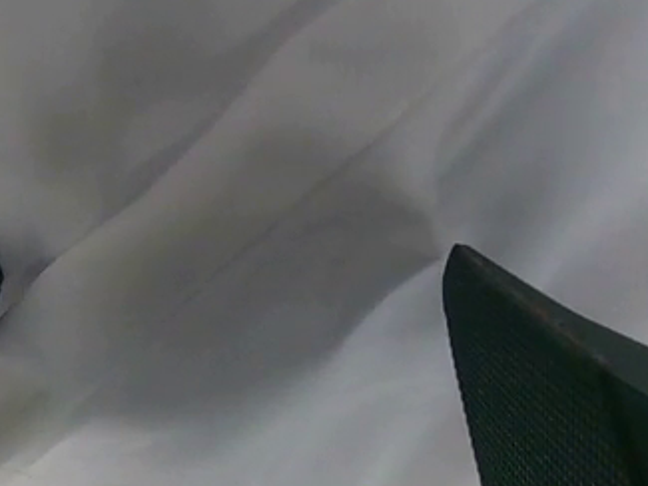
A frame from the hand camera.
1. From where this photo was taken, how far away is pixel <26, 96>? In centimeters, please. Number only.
12.9
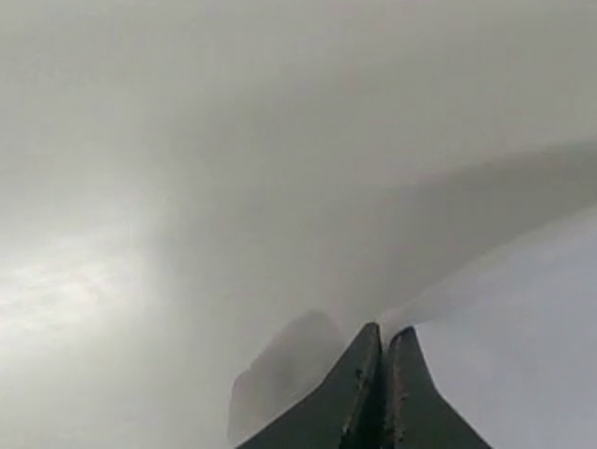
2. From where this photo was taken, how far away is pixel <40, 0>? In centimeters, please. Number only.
35.0
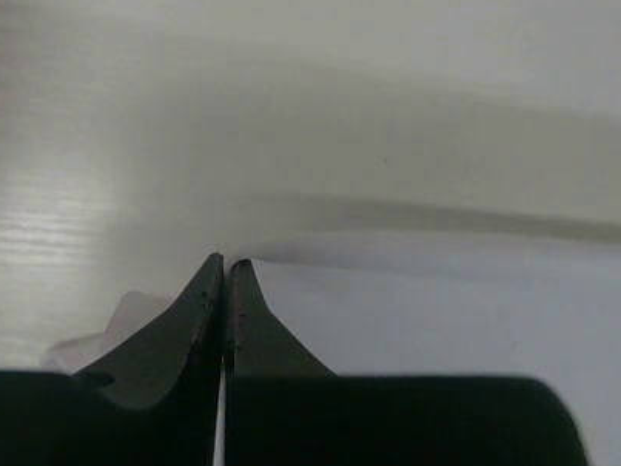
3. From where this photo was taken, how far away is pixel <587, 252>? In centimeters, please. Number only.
30.9
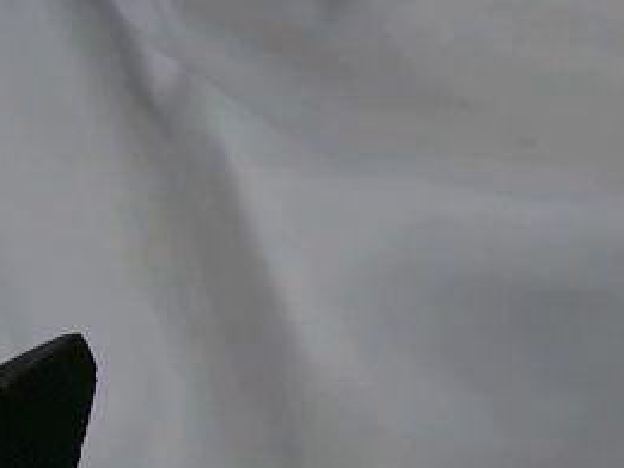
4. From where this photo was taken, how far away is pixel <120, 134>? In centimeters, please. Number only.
28.0
